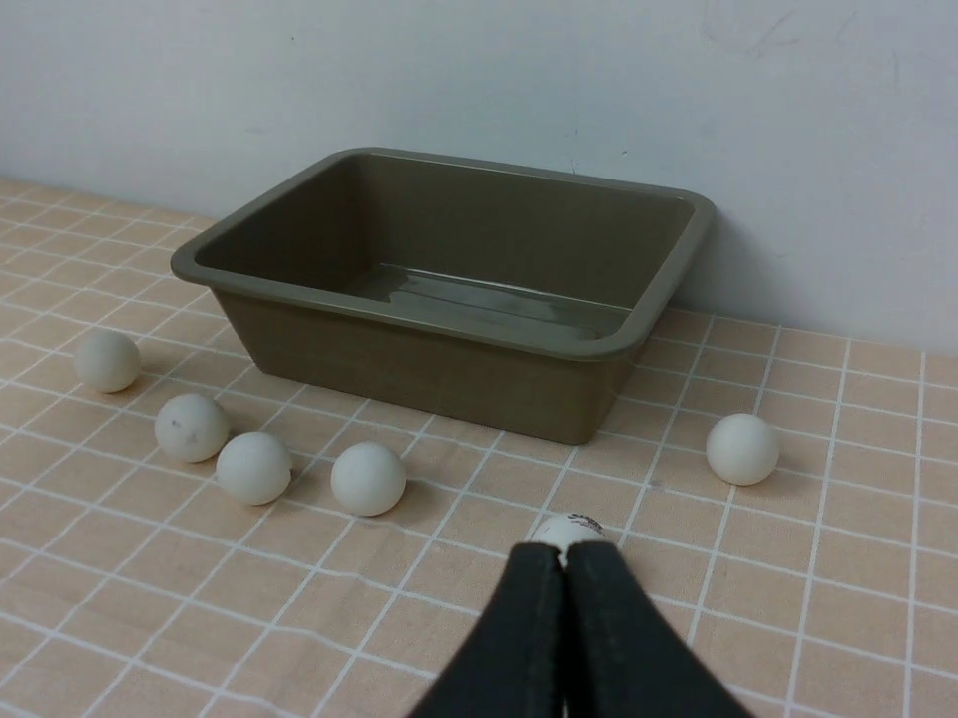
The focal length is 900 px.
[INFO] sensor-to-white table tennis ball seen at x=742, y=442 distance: 50 cm.
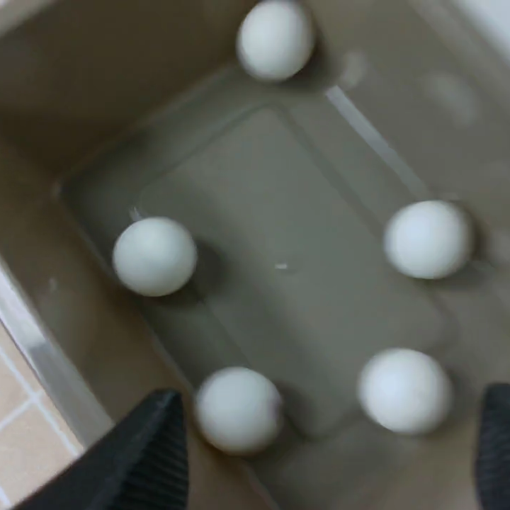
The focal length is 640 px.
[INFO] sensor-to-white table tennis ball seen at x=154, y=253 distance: 32 cm.
